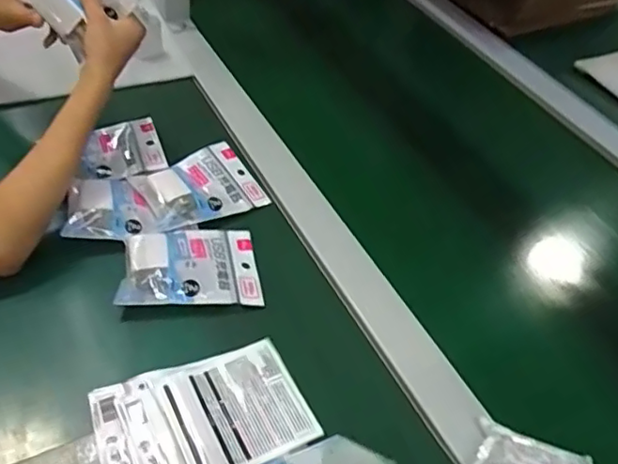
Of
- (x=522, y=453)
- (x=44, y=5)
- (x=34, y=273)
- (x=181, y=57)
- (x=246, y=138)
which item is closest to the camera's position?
(x=522, y=453)

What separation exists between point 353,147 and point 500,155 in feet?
0.818

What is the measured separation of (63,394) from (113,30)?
0.391 meters

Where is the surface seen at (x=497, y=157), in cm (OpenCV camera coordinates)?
(32.1, -12.7, 108.1)

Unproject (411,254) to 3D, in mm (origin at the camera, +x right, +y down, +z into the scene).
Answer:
(192, 42, 1170)

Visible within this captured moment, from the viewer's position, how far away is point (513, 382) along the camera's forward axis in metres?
1.101

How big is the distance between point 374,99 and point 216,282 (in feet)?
1.896

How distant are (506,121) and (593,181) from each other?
179 millimetres

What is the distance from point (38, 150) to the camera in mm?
563

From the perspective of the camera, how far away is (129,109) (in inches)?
31.90

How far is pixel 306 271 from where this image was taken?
701 mm

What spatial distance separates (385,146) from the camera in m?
1.087

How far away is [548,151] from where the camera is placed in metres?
1.072

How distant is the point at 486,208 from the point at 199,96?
567 mm

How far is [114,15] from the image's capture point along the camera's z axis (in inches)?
25.02

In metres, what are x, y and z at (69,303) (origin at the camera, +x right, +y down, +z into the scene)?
(-0.240, 0.072, 0.602)

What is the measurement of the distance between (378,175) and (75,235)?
628mm

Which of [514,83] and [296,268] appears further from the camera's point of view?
[514,83]

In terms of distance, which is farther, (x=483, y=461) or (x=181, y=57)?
(x=181, y=57)

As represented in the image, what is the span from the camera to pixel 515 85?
40.40 inches

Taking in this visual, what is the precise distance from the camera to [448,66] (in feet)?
3.369

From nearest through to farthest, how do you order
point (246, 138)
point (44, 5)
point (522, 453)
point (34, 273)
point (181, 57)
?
1. point (522, 453)
2. point (34, 273)
3. point (44, 5)
4. point (181, 57)
5. point (246, 138)

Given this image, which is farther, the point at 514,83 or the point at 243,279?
the point at 514,83
